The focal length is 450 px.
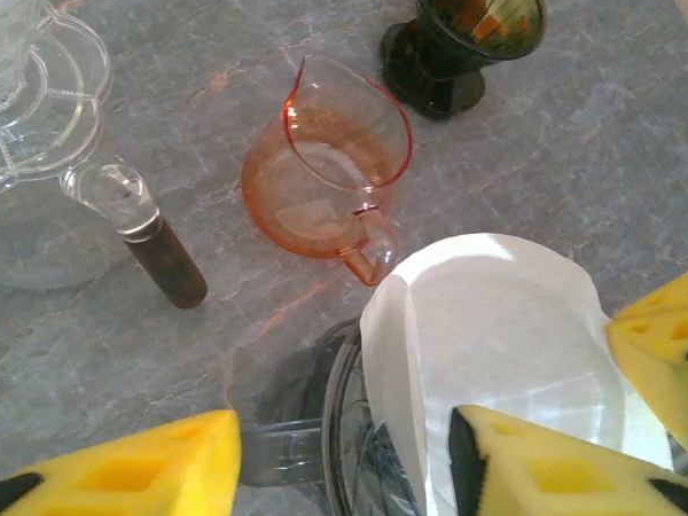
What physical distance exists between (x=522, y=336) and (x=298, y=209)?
195mm

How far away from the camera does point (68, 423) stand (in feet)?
0.788

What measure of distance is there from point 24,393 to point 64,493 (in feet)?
0.748

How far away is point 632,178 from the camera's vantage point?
0.430m

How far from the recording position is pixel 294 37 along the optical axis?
36.2cm

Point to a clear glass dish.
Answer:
(21, 125)

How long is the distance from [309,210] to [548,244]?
20.5 centimetres

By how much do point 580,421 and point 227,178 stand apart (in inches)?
9.92

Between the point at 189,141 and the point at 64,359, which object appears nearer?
the point at 64,359

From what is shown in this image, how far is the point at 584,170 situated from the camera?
414mm

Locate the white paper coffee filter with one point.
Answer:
(503,330)

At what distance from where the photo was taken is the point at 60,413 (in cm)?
24.1

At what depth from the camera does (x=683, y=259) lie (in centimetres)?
41.8

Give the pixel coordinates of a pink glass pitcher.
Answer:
[320,170]

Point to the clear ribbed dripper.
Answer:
[346, 446]

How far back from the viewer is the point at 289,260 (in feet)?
1.003

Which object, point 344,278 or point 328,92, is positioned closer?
point 328,92

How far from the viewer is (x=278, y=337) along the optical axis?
28.7cm

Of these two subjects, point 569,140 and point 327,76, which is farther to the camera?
point 569,140

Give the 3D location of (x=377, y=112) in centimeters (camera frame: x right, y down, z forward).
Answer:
(2.1, -9.0, 28.0)

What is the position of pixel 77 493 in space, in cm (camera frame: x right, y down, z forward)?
(-3.6, 3.2, 6.0)
